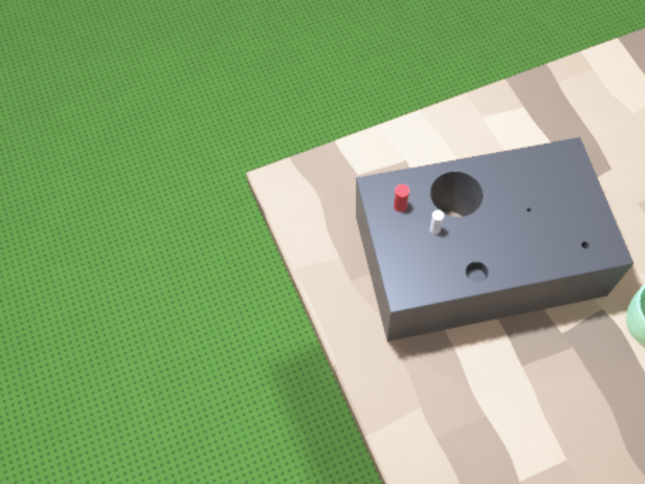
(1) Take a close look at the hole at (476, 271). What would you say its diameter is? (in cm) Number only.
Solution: 2
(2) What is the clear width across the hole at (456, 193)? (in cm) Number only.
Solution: 5
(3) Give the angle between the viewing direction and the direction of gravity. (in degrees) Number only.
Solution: 28
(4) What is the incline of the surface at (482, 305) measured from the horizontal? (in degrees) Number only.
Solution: 90
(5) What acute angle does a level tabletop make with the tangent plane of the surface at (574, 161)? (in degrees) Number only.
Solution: 0
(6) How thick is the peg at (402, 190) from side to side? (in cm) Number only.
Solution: 1
